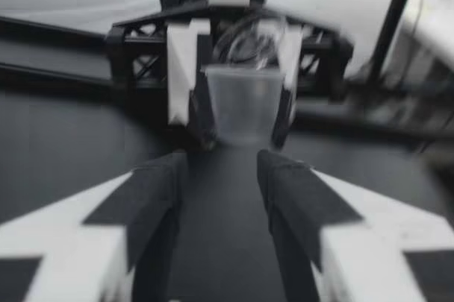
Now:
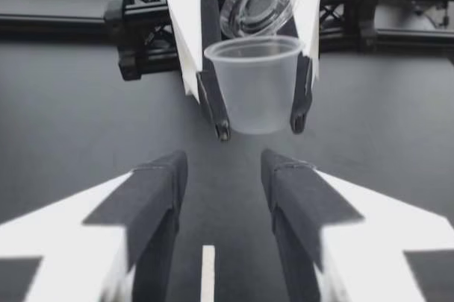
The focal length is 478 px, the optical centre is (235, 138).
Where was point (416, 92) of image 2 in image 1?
[368, 178]
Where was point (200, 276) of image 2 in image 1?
out of view
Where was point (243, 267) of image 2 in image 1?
out of view
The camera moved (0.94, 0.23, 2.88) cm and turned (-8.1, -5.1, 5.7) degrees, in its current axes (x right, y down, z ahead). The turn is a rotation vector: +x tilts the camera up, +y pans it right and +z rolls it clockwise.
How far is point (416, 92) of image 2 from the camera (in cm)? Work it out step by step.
Match in image 1: (368, 178)
Lens distortion: small
Corrected for the turn = (368, 178) rotated by (8.1, 5.1, -5.7) degrees = (415, 95)
Parallax in y = 95 - 92 = 3 px, too small to triangulate
Estimated depth ≈ 53.6 cm
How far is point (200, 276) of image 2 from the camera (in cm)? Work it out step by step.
Match in image 1: out of view, so can't triangulate
Estimated depth ≈ 33.6 cm
